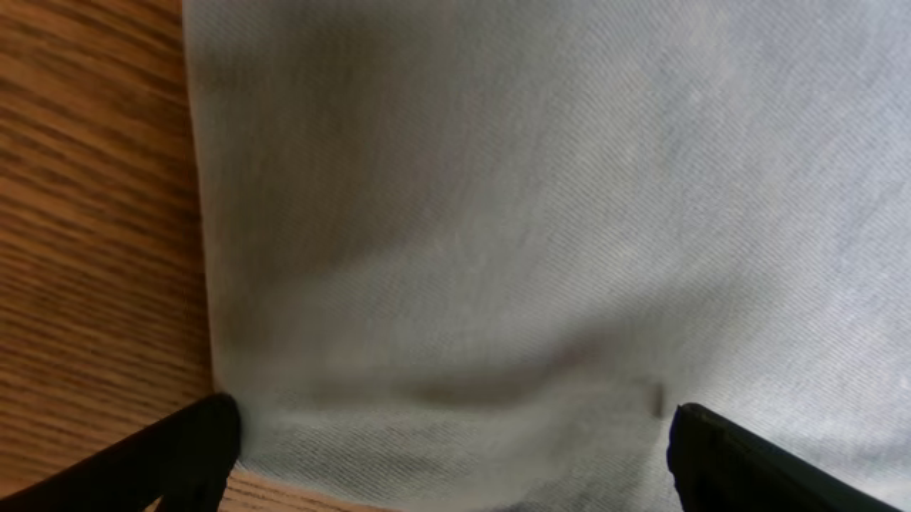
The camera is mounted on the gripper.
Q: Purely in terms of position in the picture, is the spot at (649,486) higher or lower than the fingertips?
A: lower
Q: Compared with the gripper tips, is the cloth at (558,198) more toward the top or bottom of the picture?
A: top
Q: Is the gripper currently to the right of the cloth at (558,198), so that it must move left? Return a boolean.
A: false
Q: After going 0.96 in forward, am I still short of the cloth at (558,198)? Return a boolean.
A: false
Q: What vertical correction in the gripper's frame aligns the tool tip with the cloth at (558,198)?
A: up 1.7 in
